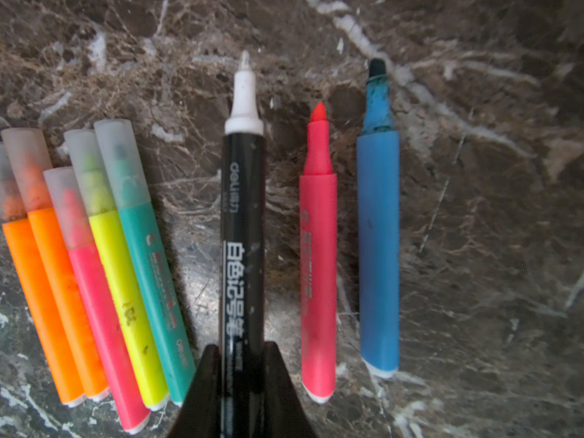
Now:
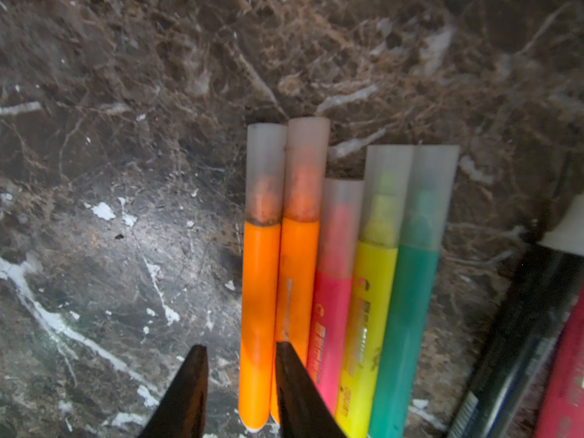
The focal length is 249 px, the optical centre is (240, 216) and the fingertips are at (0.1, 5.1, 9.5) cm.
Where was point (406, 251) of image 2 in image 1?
[122, 212]
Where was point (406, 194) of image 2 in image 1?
[104, 166]
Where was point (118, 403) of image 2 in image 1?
out of view
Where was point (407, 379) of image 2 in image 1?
[161, 325]
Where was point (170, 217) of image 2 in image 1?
out of view
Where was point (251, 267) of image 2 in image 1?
[18, 259]
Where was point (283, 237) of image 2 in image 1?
[31, 228]
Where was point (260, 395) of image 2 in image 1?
[63, 370]
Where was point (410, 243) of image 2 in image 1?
[123, 204]
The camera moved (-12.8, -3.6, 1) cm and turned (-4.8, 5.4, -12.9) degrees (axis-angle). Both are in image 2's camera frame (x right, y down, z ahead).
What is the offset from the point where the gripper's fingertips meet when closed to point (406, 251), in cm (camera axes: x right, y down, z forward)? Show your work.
Match in image 1: (122, 212)
Lens distortion: small
Corrected for the turn = (122, 212) rotated by (4.8, -5.4, 12.9) degrees = (97, 160)
Disparity in x = 97 - 406 = -309 px
Pixels from centre = 97 - 240 = -143 px
Depth = (focal length * move right - pixels from centre * move ahead) / disparity = (249 * (-12.8) - (-143) * 1) / (-309) = (-3187.2 - (-143)) / (-309) = -3044.2 / (-309) = 9.9 cm
Right of the camera = (x - centre x) * depth / focal length = (406 - 240) * 9.9 / 249 = 6.6 cm
Down from the camera = (y - centre y) * depth / focal length = (251 - 216) * 9.9 / 249 = 1.4 cm
Offset = (right, down, depth) - fingertips = (6.6, 1.4, 9.9) - (0.1, 5.1, 9.5) = (6.5, -3.7, 0.4) cm
Between the fingers? no
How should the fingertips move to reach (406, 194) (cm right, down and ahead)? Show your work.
Match in image 1: (104, 166)
Lens distortion: small
Corrected for the turn = (104, 166) rotated by (4.8, -5.4, 12.9) degrees = (86, 106)
Disparity in x = 86 - 406 = -320 px
Pixels from centre = 86 - 240 = -154 px
Depth = (focal length * move right - pixels from centre * move ahead) / disparity = (249 * (-12.8) - (-154) * 1) / (-320) = (-3187.2 - (-154)) / (-320) = -3033.2 / (-320) = 9.5 cm
Right of the camera = (x - centre x) * depth / focal length = (406 - 240) * 9.5 / 249 = 6.3 cm
Down from the camera = (y - centre y) * depth / focal length = (194 - 216) * 9.5 / 249 = -0.8 cm
Offset = (right, down, depth) - fingertips = (6.3, -0.8, 9.5) - (0.1, 5.1, 9.5) = (6.2, -5.9, 0.0) cm
Between the fingers? no
